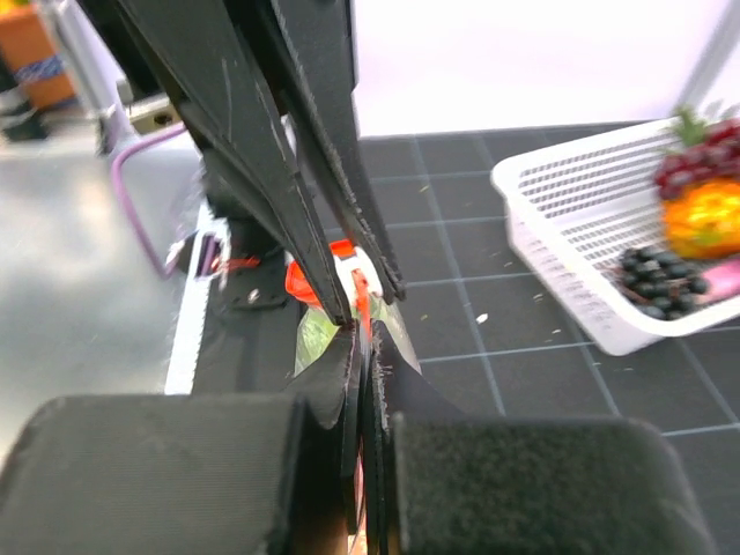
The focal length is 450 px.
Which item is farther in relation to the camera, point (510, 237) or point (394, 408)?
point (510, 237)

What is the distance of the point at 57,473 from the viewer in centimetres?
3.1

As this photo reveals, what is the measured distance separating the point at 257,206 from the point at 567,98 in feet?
2.618

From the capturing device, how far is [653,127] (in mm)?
571

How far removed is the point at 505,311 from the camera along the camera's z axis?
0.506 metres

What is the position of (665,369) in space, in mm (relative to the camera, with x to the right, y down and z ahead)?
(299, 94, 456)

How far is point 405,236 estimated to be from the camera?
0.588 meters

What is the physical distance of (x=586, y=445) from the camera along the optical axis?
33mm

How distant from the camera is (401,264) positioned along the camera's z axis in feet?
1.818

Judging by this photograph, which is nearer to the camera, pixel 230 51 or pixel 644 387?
pixel 230 51

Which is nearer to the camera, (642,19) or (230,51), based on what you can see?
(230,51)

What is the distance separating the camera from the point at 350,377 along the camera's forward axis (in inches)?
3.87

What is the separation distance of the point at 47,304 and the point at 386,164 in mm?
478

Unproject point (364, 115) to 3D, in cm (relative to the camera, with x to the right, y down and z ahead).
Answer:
(-1.2, -27.0, 75.3)

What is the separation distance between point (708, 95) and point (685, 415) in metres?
0.654

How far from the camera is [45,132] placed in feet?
2.428

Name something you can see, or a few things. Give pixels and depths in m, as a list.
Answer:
- zipper strip [362,294]: 0.129 m

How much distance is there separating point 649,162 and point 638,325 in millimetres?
330
